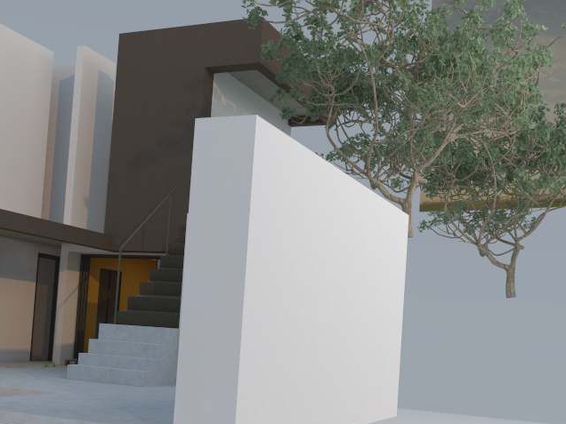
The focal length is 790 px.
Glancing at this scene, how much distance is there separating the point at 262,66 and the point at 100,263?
4963mm

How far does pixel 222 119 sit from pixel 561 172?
13.3 metres

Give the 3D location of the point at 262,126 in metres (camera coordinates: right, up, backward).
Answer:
(-0.15, 0.59, -5.61)

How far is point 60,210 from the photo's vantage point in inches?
603

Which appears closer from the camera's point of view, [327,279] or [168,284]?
[327,279]

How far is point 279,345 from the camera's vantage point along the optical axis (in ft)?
19.3

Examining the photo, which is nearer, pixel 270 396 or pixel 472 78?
pixel 270 396

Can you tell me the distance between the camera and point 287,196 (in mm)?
6026

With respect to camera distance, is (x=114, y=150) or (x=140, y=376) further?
(x=114, y=150)

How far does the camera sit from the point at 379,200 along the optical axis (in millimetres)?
8228

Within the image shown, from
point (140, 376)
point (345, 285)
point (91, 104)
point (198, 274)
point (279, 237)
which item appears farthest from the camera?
point (91, 104)

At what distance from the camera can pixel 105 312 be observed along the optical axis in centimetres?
1504

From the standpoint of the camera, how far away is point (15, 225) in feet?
36.9

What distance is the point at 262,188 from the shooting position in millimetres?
5617

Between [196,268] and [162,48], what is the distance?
873 centimetres

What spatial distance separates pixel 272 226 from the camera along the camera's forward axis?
18.9 feet

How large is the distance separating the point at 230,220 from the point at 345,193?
202cm

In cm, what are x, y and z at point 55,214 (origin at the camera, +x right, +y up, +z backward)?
(-443, -5, -1533)

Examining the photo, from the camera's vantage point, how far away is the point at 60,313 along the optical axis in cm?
1390

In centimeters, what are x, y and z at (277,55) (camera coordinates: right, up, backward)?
(-9, 233, -1214)

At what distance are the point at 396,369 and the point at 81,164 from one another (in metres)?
7.91

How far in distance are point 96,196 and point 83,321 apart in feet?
7.79

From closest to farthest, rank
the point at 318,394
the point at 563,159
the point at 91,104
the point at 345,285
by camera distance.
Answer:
1. the point at 318,394
2. the point at 345,285
3. the point at 91,104
4. the point at 563,159
